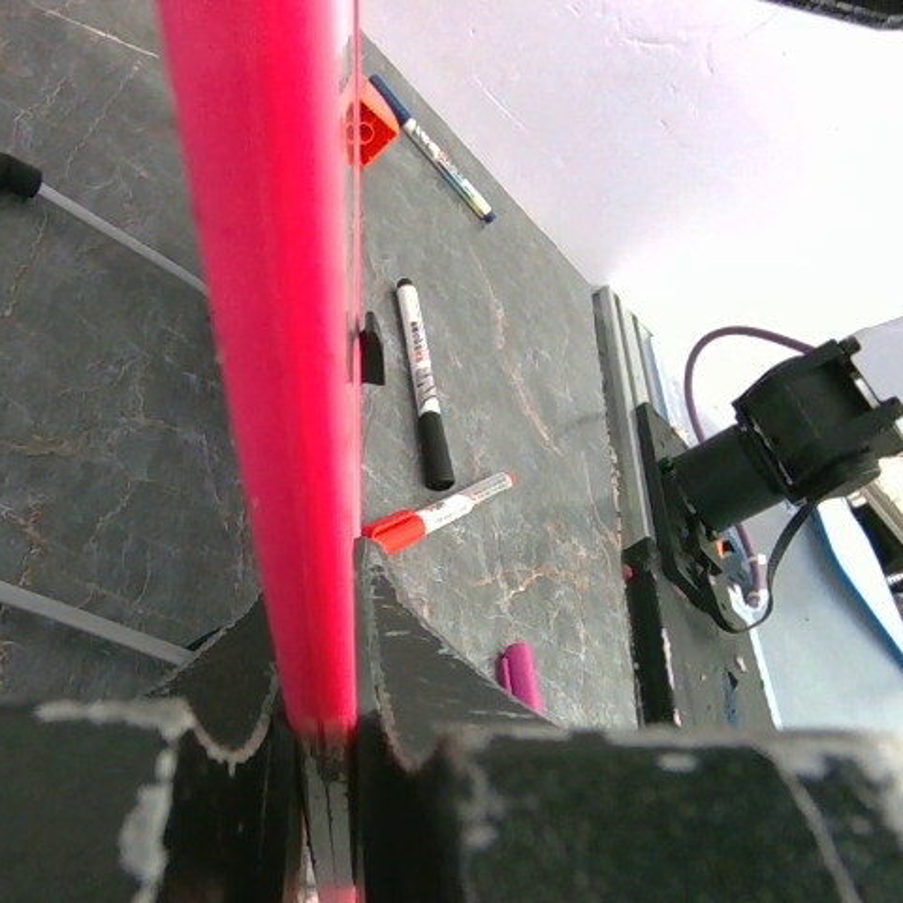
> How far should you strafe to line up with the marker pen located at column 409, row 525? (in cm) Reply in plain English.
2.9 cm to the right or so.
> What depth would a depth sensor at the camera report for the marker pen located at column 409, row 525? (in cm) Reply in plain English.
Roughly 32.2 cm from the viewpoint.
